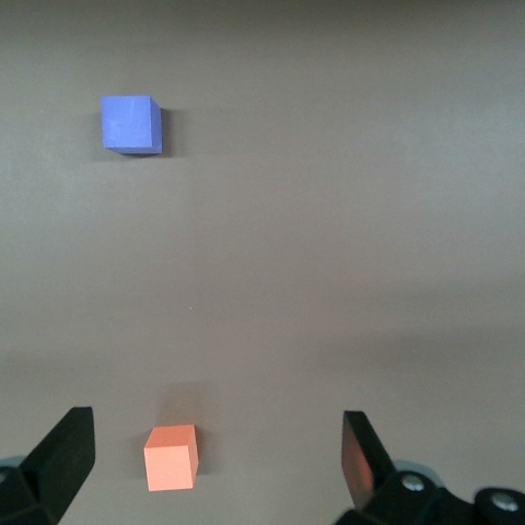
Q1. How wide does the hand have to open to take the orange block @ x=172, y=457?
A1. For the orange block @ x=172, y=457, the width is 75 millimeters.

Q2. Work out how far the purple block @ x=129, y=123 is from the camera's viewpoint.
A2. Measured from the camera, the purple block @ x=129, y=123 is 507 millimeters away.

